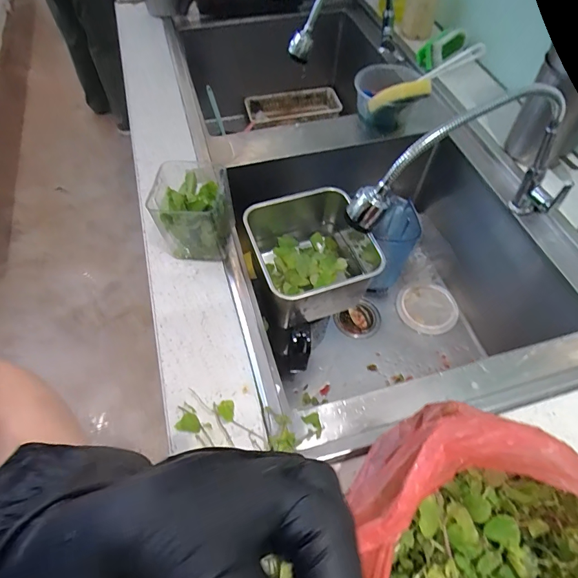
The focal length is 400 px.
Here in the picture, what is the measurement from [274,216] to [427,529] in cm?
47.5

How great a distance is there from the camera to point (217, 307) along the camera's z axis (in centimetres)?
59.9

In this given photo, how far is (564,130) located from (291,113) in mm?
798

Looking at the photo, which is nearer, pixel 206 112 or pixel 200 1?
pixel 200 1

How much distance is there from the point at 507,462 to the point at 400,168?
1.196 feet

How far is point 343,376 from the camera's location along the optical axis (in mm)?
860

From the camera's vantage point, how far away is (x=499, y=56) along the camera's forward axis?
1.029 metres

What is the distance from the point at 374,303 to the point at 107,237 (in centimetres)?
126.9

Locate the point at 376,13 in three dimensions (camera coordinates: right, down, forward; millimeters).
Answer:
(262, -832, 1198)

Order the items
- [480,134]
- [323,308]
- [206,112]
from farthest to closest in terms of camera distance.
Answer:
[206,112], [480,134], [323,308]

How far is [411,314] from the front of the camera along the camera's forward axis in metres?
0.936

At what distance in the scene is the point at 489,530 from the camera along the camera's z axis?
324 millimetres

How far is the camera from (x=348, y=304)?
25.58 inches

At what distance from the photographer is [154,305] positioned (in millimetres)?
591

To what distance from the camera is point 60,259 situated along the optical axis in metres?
1.613

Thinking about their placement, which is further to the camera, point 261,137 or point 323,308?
point 261,137

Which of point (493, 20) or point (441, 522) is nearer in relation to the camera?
point (441, 522)

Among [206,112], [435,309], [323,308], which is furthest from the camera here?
[206,112]

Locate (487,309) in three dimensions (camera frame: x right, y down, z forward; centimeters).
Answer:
(47.2, 4.9, 95.7)

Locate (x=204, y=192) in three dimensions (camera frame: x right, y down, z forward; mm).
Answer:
(-135, -155, 630)

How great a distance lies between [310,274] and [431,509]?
0.386 meters

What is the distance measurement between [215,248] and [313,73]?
906mm

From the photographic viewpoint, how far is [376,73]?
81.0cm
